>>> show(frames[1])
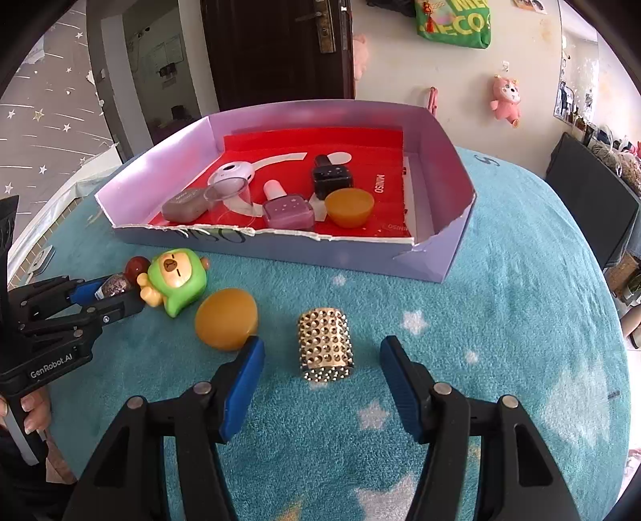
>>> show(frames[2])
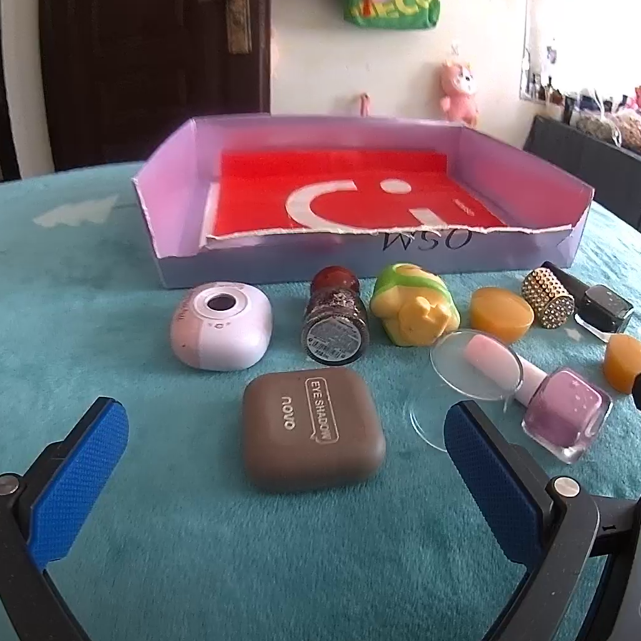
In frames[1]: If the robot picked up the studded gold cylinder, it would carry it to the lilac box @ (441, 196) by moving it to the right in the frame.
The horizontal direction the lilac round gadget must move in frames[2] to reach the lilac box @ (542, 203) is right.
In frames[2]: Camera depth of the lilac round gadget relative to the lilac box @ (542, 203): closer.
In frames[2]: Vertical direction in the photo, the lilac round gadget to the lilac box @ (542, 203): up.
